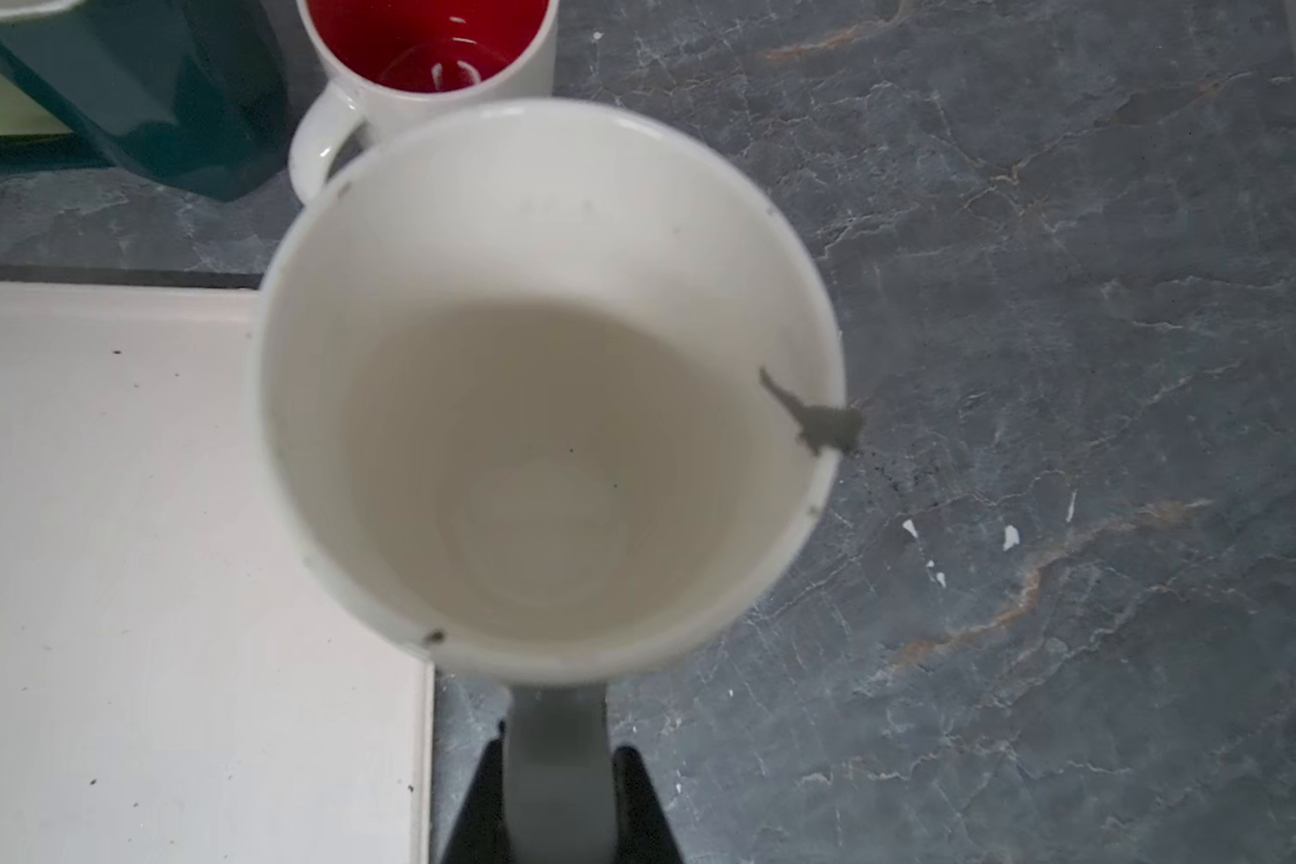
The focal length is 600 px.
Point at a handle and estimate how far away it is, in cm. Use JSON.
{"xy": [331, 120], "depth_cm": 19.9}
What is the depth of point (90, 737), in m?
0.227
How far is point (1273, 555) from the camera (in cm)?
27.5
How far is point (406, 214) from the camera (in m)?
0.094
